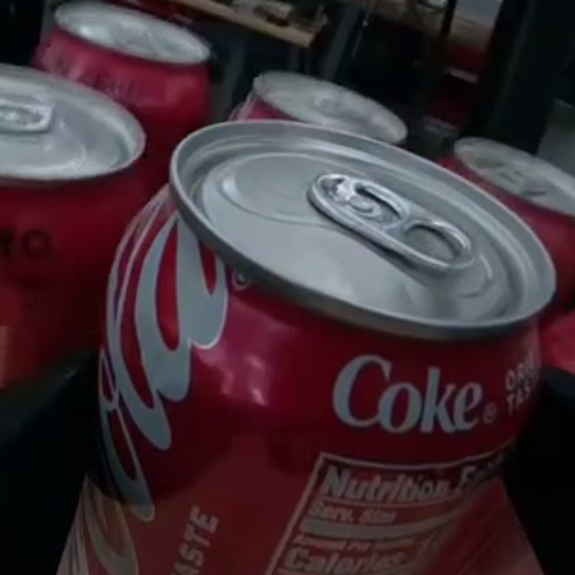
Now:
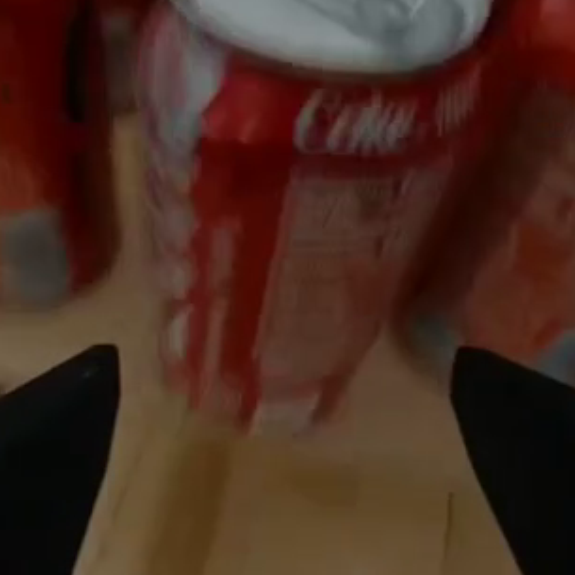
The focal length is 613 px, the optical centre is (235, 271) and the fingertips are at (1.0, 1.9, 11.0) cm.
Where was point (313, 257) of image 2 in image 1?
[332, 556]
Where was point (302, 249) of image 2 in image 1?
[319, 545]
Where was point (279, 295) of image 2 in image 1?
out of view
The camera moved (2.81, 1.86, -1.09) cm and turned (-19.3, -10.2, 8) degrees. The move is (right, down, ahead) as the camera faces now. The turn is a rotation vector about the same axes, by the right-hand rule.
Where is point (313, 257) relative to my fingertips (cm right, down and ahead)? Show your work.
In image 1: (332, 556)
Lens distortion: small
Without the rotation = (332, 556) rotated by (19.3, 10.2, -8) degrees = (459, 317)
Disparity in x = 459 - 313 = 146 px
Pixels from centre = 459 - 235 = 224 px
Depth = (focal length * move right - pixels from centre * move ahead) / disparity = (613 * 2.81 - 224 * (-1.09)) / 146 = (1722.53 - (-244.16)) / 146 = 1966.69 / 146 = 13.5 cm
Right of the camera = (x - centre x) * depth / focal length = (313 - 235) * 13.5 / 613 = 1.7 cm
Down from the camera = (y - centre y) * depth / focal length = (257 - 271) * 13.5 / 613 = -0.3 cm
Offset = (right, down, depth) - fingertips = (1.7, -0.3, 13.5) - (1.0, 1.9, 11.0) = (0.7, -2.2, 2.5) cm
Between the fingers? no
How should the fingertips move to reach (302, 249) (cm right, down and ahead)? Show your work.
In image 1: (319, 545)
Lens distortion: small
Without the rotation = (319, 545) rotated by (19.3, 10.2, -8) degrees = (445, 308)
Disparity in x = 445 - 302 = 143 px
Pixels from centre = 445 - 235 = 210 px
Depth = (focal length * move right - pixels from centre * move ahead) / disparity = (613 * 2.81 - 210 * (-1.09)) / 143 = (1722.53 - (-228.9)) / 143 = 1951.43 / 143 = 13.6 cm
Right of the camera = (x - centre x) * depth / focal length = (302 - 235) * 13.6 / 613 = 1.5 cm
Down from the camera = (y - centre y) * depth / focal length = (249 - 271) * 13.6 / 613 = -0.5 cm
Offset = (right, down, depth) - fingertips = (1.5, -0.5, 13.6) - (1.0, 1.9, 11.0) = (0.5, -2.4, 2.6) cm
Between the fingers? no
